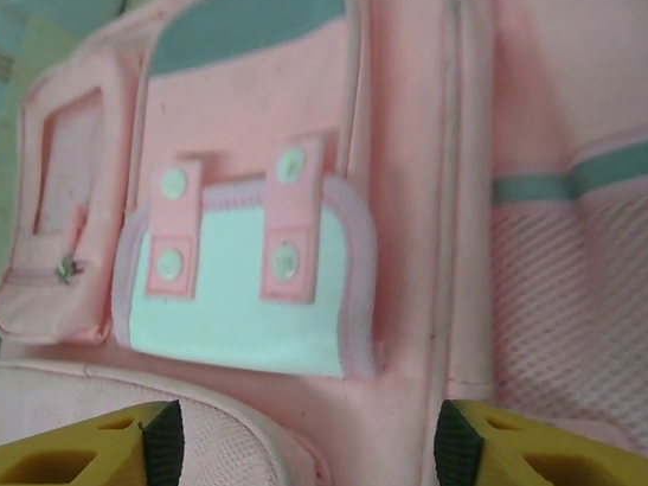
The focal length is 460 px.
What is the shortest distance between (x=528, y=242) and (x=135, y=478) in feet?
0.40

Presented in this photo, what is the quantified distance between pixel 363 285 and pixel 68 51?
492mm

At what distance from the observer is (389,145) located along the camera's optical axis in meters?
0.15

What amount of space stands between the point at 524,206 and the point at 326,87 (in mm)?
74

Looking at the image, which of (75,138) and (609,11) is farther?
(75,138)

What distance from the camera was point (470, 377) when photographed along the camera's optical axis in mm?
132

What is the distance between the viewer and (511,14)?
0.16 meters

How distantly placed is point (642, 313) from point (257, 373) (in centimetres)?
12.0

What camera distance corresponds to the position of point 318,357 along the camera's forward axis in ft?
0.47

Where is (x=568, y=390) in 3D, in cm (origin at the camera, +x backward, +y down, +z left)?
(-12.6, 4.0, -6.7)

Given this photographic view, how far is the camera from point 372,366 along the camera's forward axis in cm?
14.0

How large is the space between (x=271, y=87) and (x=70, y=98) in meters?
0.15

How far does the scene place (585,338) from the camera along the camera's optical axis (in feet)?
0.42

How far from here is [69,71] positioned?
0.819ft

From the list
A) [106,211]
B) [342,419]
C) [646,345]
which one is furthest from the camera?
[106,211]

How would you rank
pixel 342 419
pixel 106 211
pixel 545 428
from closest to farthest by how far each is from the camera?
pixel 545 428 < pixel 342 419 < pixel 106 211

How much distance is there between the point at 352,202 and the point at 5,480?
0.11 metres

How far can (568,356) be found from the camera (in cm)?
12.8

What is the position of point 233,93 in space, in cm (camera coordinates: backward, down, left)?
(-18.2, -5.9, 3.5)

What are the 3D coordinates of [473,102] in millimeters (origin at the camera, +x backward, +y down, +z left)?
(-145, -43, -46)

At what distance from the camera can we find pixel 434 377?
5.28 inches

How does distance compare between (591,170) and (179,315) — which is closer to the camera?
(591,170)

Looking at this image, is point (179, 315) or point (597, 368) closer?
point (597, 368)
